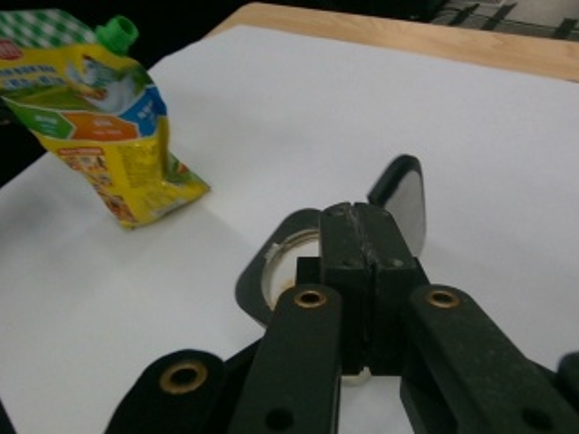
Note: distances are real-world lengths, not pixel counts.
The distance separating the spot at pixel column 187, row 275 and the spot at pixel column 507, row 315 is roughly 255 mm.
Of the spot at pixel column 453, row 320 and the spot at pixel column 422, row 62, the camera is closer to the spot at pixel column 453, row 320.
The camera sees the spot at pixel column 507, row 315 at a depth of 236 mm.
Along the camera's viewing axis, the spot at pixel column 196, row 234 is 379 mm out.
